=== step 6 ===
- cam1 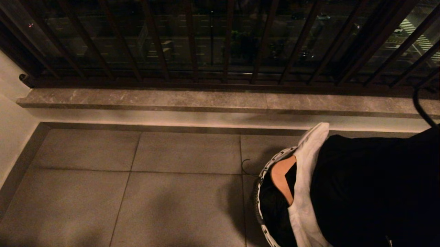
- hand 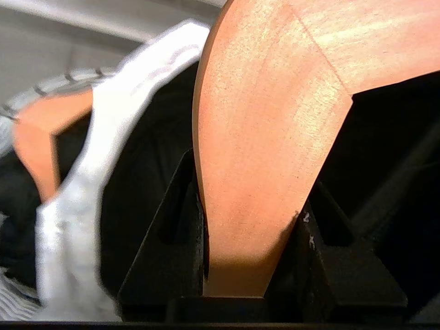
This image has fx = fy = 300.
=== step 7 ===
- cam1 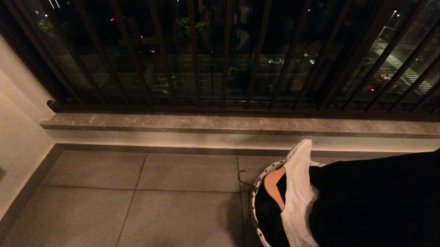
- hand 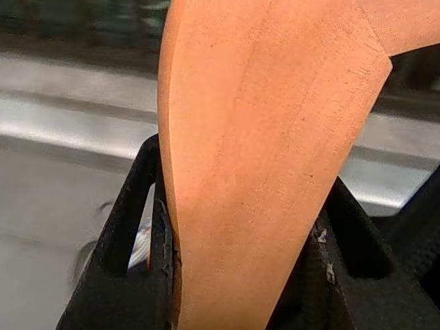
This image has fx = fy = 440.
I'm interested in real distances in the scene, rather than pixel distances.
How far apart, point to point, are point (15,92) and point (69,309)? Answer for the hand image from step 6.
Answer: 54.7 cm.
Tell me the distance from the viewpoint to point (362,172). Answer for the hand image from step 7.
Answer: 93.1 cm.
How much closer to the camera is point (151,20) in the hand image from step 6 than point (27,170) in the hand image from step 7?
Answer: 50.6 cm.
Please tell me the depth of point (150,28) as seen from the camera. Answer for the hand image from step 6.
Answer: 65.0 cm.
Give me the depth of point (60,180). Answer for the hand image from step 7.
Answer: 111.1 cm.
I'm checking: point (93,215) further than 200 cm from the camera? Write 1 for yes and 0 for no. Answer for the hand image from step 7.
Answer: 0
